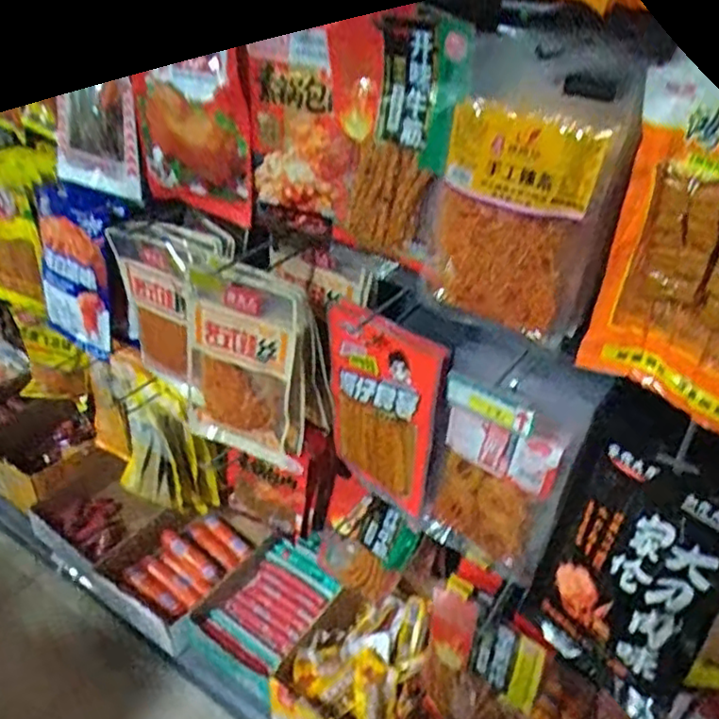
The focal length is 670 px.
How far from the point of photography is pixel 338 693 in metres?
1.118

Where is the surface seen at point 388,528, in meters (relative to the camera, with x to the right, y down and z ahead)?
(0.046, 0.268, 1.055)

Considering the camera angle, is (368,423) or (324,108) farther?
(368,423)

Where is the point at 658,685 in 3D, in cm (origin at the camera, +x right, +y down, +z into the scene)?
(28.5, 31.1, 63.5)

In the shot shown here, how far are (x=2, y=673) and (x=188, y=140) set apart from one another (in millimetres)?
1543

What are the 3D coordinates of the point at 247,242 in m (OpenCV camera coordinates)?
(-0.152, -0.160, 0.905)

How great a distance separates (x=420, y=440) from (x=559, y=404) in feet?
0.578

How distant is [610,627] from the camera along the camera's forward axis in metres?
0.644

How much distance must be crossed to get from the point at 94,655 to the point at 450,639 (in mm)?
958

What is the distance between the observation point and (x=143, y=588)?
4.629ft

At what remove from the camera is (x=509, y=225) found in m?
0.550

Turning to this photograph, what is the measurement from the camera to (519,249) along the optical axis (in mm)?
558

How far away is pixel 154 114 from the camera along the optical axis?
2.516 ft

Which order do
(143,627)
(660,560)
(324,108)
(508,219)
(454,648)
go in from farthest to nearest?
(143,627), (454,648), (324,108), (660,560), (508,219)

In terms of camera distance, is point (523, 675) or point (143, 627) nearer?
point (523, 675)

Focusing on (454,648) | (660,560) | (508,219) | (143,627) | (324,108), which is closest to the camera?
(508,219)

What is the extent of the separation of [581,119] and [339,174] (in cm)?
27.8

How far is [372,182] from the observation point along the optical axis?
669 millimetres

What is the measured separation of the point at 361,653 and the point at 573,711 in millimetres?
363

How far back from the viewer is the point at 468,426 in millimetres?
725

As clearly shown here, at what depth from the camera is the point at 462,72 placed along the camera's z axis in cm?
56.0

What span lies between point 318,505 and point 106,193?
62.8cm
